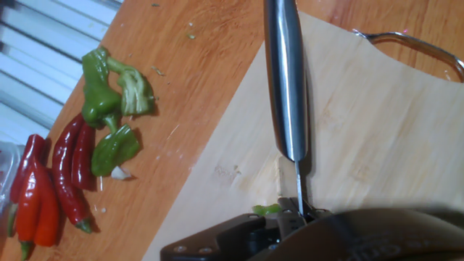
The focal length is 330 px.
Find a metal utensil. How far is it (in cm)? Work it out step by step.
Location: (283, 28)
Endpoints: (271, 108), (306, 105)
Size in pixels = √((306 − 271)² + (108 − 105)²) = 35 px
Real size ≈ 2.4 cm
Depth = focal length × real size / size in pixels = 330 × 2.4 / 35 = 22.6 cm
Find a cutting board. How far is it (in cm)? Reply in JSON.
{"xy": [387, 113], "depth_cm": 26.2}
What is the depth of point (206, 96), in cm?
30.5
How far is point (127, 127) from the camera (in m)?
0.292
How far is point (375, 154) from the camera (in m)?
0.258
